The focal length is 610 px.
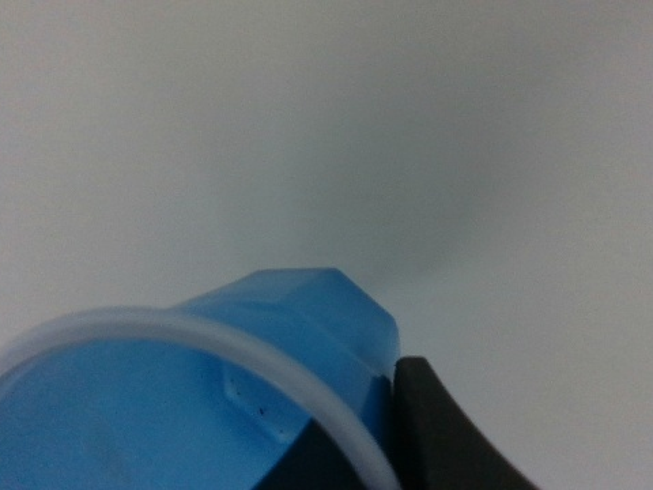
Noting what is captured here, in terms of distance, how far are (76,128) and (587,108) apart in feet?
0.51

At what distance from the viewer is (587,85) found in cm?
17.2

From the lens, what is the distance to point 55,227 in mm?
202

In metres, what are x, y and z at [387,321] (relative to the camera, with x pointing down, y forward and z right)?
(0.023, 0.185, 0.018)

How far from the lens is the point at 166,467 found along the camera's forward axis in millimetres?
174

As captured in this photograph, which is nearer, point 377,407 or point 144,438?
point 377,407

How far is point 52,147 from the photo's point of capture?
0.20m

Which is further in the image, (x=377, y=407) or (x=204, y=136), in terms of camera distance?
(x=204, y=136)

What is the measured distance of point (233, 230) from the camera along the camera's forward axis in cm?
19.2

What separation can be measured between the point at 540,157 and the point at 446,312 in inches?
2.07

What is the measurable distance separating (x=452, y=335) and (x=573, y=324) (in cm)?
3.5

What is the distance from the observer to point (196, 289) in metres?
0.20

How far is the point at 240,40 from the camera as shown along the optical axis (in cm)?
18.6

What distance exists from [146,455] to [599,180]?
14.9 cm

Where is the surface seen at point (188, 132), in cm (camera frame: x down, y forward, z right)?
(-3.5, 19.1, -4.3)

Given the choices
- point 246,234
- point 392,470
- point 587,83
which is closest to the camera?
point 392,470

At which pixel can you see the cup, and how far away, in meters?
(188, 396), 0.183 meters

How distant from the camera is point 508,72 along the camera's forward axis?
0.574ft
